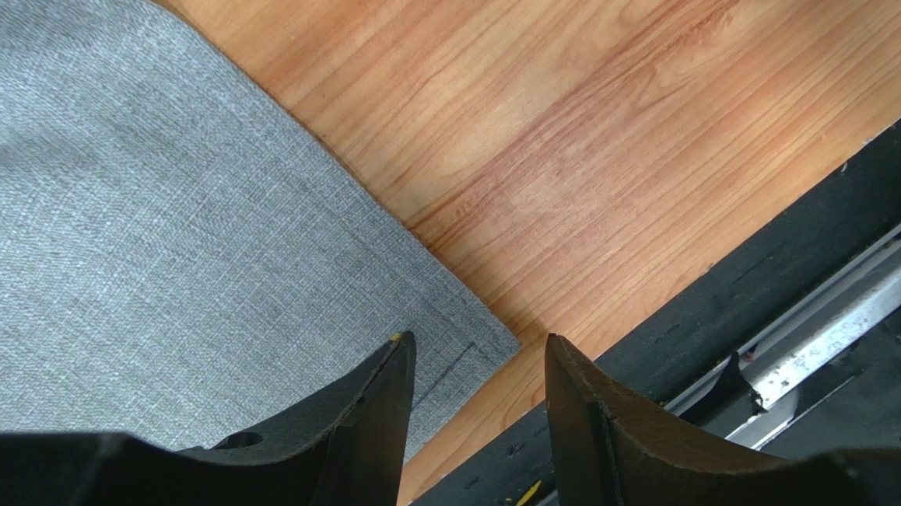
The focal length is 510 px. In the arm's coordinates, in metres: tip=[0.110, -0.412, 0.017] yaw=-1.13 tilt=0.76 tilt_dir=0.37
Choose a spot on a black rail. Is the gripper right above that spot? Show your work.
Black rail: at (794, 292)
Spot straight below the gripper: (477, 343)
Gap right in the picture ~ 0.115 m
Gap up in the picture ~ 0.013 m
Picture right, in the arm's axes = (cos(yaw), sin(yaw)) = (cos(-1.13), sin(-1.13)) = (0.427, -0.904)
Picture up, in the arm's axes = (-sin(yaw), cos(yaw)) = (0.904, 0.427)
Move = gap right * picture right + gap up * picture up = 0.115 * (0.427, -0.904) + 0.013 * (0.904, 0.427) = (0.061, -0.098) m
New position = tip + move = (0.110, -0.412) + (0.061, -0.098) = (0.171, -0.510) m
Distance to move = sqrt(0.061**2 + (-0.098)**2) = 0.115 m
Lined up (within 0.02 m)? 0.115 >= 0.02, so no
